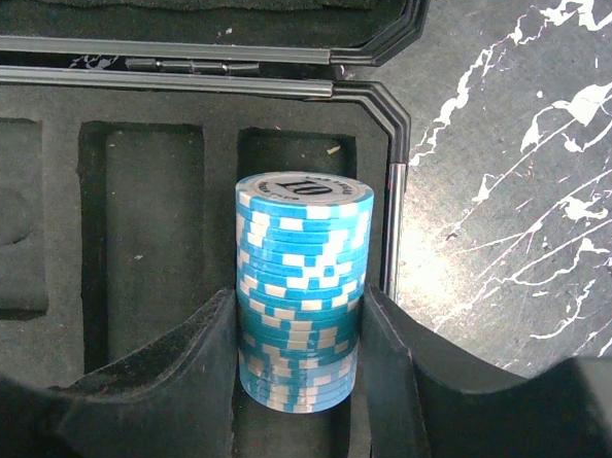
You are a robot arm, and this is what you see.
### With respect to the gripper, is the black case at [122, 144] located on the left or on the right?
The black case at [122, 144]? left.

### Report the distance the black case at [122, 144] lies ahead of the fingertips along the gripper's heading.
Roughly 5.3 centimeters ahead of the tips.

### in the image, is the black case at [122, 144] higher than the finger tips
Yes.

